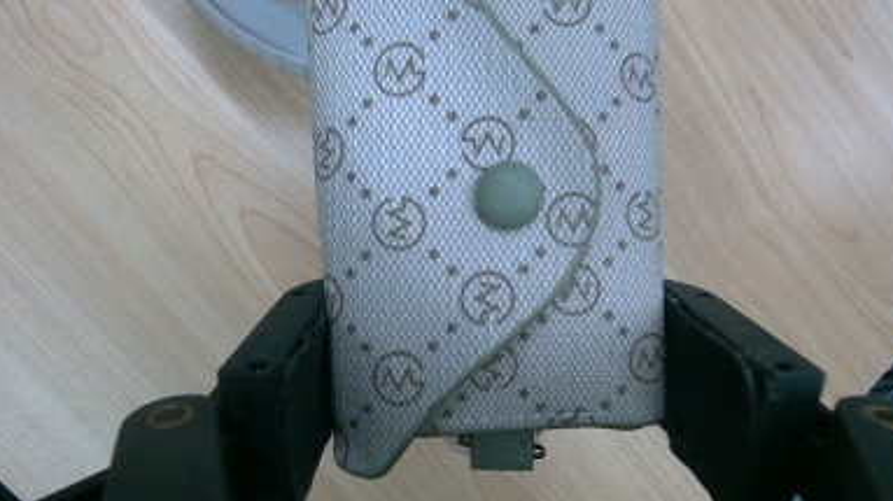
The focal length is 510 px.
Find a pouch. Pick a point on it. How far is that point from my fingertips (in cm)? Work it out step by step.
Where the fingertips would meet: pixel (491, 308), depth ≈ 11.2 cm
Pouch: pixel (483, 210), depth ≈ 7.7 cm
Forward = object depth - fingertip depth = 7.7 - 11.2 = -3.5 cm
Right of the fingertips ≈ -0.4 cm
Down from the fingertips ≈ -1.7 cm
Total distance = √(forward² + right² + down²) = √((-3.5)² + (-0.4)² + (-1.7)²) = 3.9 cm
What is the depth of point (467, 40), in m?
0.076
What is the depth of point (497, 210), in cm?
7.6
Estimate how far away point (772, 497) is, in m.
0.069
